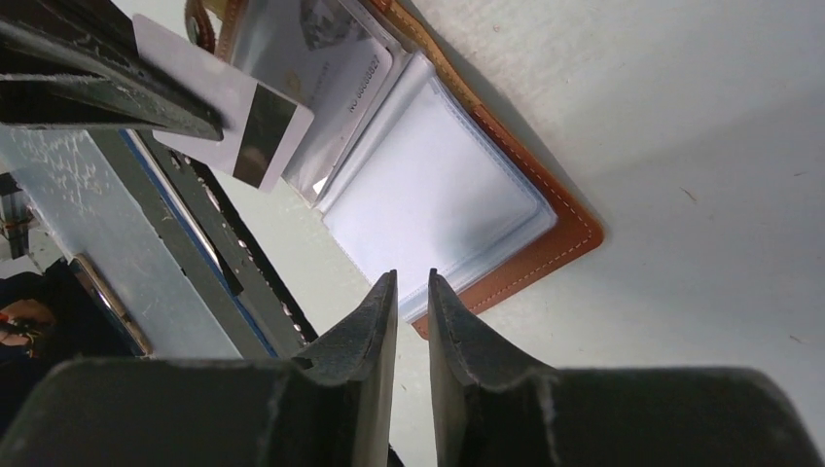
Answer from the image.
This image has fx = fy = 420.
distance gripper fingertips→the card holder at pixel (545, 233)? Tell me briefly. My estimate: 4.9 centimetres.
